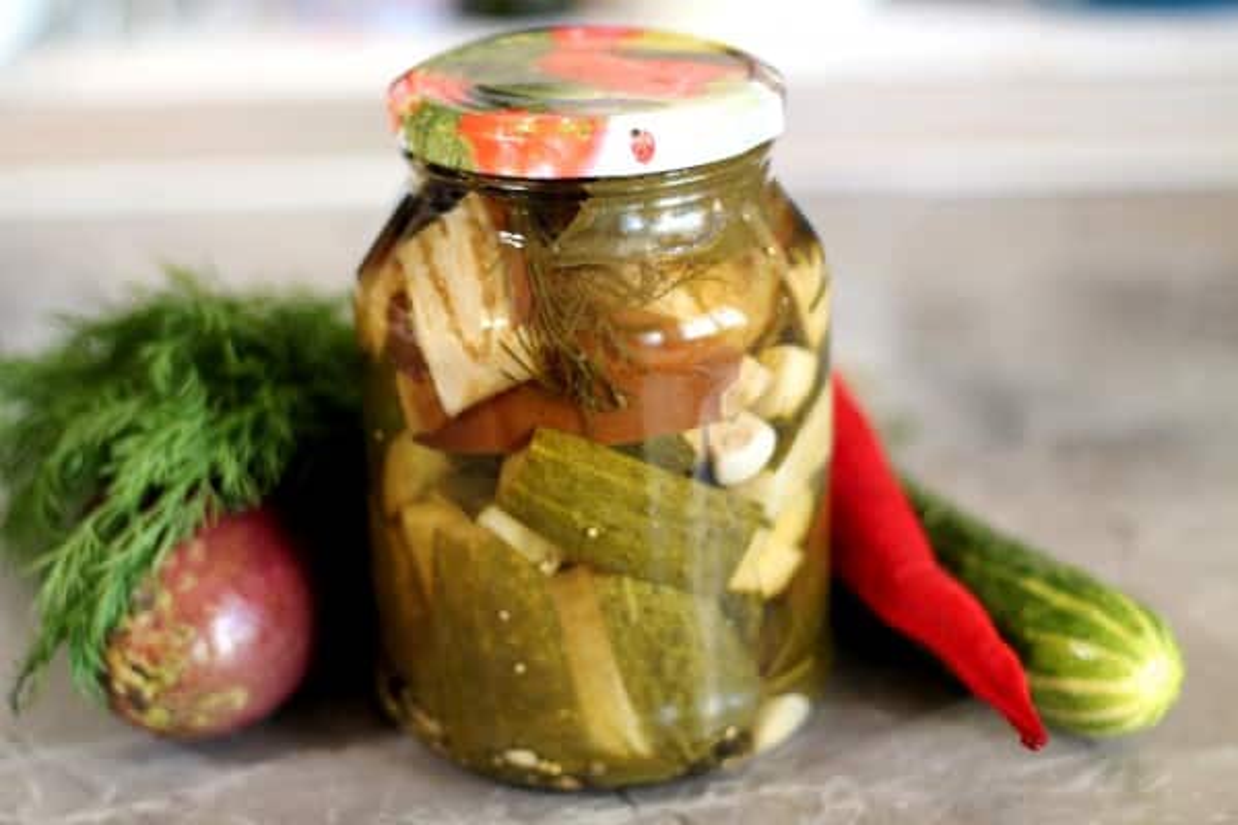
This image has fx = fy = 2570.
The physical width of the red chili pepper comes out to 0.019 m.
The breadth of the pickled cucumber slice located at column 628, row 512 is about 0.024 m.
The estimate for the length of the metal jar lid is 0.081 m.
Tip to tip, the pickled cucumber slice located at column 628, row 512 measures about 0.054 m.
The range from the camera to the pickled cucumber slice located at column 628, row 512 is 0.546 m.
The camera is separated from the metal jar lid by 0.532 m.
